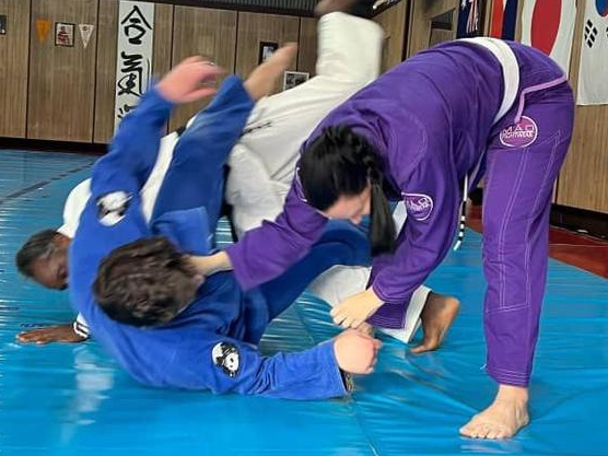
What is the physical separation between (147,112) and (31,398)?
0.76 metres

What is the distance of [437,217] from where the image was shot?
61.2 inches

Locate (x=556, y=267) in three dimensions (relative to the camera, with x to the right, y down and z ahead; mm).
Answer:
(1280, 200, 4088)

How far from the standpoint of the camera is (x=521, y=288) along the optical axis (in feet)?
5.69

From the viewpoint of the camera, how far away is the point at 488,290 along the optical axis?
1783mm

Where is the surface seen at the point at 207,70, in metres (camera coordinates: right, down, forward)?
(-0.26, -0.42, 2.13)

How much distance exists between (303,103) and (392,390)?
3.74ft

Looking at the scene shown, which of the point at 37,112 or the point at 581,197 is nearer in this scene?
the point at 581,197

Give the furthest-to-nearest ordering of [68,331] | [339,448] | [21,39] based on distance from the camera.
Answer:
[21,39]
[68,331]
[339,448]

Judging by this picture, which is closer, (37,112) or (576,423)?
(576,423)

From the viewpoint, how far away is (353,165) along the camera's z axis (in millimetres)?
1478

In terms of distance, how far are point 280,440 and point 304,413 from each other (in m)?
0.16

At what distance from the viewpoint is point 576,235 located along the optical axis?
19.4ft

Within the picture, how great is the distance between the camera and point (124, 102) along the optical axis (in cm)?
1410

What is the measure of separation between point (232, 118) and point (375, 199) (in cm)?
112

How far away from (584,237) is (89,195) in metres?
4.43

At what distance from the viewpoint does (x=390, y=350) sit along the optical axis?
2294mm

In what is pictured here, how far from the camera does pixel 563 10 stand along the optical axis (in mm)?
6399

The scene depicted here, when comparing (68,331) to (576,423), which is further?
(68,331)

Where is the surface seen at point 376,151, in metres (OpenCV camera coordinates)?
(0.14, -0.14, 1.51)

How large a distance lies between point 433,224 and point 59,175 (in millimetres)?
6890

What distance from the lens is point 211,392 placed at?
1853mm

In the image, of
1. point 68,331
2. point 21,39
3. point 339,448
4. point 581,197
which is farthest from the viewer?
point 21,39
